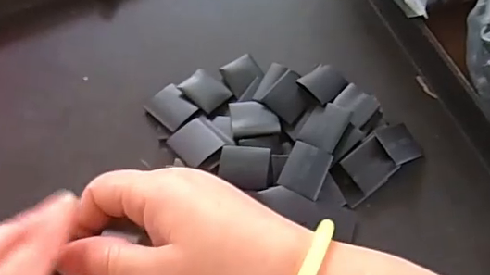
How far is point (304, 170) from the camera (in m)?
0.32
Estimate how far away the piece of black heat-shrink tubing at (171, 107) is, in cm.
35.1
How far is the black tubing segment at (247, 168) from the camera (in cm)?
31.8
